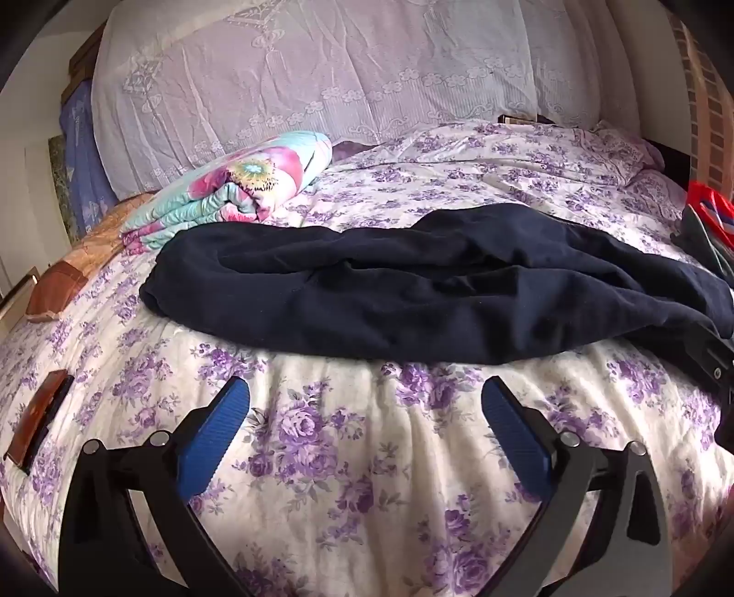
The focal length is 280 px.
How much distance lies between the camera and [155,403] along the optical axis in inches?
5.87

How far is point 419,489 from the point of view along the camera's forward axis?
0.105m

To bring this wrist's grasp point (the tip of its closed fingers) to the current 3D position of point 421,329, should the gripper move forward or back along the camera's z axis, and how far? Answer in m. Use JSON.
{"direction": "forward", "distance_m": 0.042}

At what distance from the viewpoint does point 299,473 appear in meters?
0.124

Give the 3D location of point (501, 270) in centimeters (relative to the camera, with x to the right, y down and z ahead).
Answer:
(10.0, -2.3, 18.9)

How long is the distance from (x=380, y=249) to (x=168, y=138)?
0.921 m

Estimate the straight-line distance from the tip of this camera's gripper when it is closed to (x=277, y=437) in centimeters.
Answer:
6.7

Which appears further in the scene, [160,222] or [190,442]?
[160,222]

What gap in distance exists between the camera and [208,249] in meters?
0.257

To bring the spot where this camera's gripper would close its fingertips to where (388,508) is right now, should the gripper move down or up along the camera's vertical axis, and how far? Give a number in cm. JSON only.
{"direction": "down", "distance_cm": 5.7}

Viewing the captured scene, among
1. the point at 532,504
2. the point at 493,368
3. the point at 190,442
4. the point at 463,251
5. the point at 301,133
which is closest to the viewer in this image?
the point at 190,442

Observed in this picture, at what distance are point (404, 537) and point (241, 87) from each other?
3.064ft

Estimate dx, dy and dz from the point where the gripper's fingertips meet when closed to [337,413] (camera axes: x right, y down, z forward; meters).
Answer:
(-0.015, 0.029, 0.022)

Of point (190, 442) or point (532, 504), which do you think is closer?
point (190, 442)

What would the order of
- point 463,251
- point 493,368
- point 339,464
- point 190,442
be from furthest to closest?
point 463,251 > point 493,368 > point 339,464 > point 190,442

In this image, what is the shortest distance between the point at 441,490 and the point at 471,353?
8.5 cm

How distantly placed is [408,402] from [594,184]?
0.611 meters

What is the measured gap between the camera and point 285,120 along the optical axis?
65.4 centimetres

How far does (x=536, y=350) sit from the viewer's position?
0.481ft

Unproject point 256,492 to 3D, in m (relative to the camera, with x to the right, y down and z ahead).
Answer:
(-0.057, 0.100, 0.117)

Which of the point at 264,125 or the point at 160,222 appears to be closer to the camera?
the point at 160,222

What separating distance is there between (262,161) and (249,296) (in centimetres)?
33.0

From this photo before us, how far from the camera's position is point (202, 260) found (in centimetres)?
22.5

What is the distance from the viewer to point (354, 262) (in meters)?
0.227

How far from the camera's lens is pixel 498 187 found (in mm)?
453

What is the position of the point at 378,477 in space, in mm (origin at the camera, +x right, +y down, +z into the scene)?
(7, 83, 115)

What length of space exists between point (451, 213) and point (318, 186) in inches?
15.80
